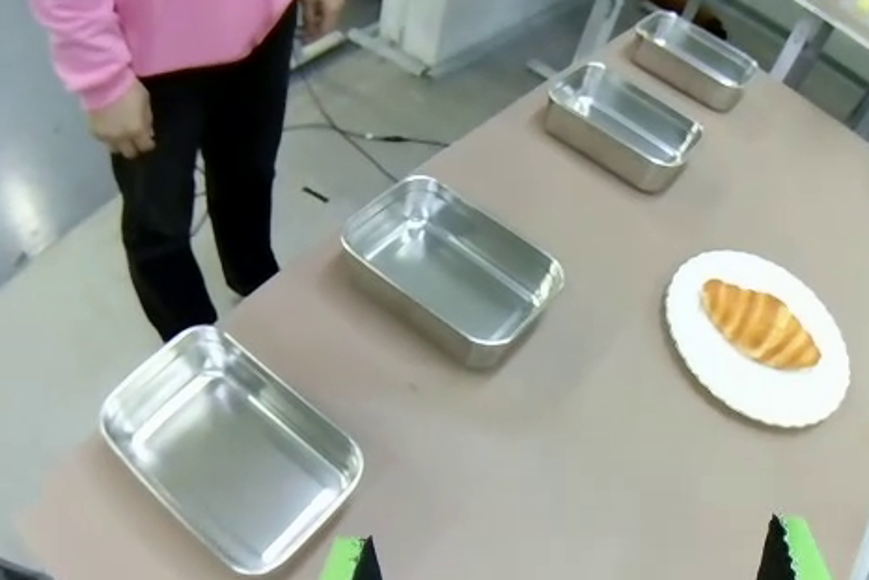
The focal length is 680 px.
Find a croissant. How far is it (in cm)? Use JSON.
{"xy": [754, 319], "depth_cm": 68.2}
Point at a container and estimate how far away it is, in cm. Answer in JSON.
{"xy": [448, 267], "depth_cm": 64.4}
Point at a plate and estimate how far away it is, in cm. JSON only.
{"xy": [778, 398], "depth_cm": 65.7}
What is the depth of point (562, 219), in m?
0.730
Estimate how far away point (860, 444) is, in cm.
67.2
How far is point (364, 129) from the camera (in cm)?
196.2
